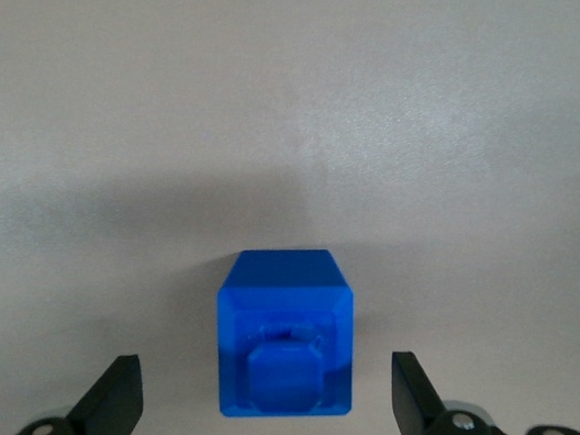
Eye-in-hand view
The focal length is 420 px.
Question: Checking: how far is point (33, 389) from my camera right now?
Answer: 21.8 cm

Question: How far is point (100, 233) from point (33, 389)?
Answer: 8.8 cm

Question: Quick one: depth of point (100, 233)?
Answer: 21.0 cm

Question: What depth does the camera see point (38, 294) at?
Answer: 21.3 cm

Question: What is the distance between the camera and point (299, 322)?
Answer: 14.2 cm

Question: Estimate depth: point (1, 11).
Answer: 19.8 cm

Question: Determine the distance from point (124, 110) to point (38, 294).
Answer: 10.2 cm

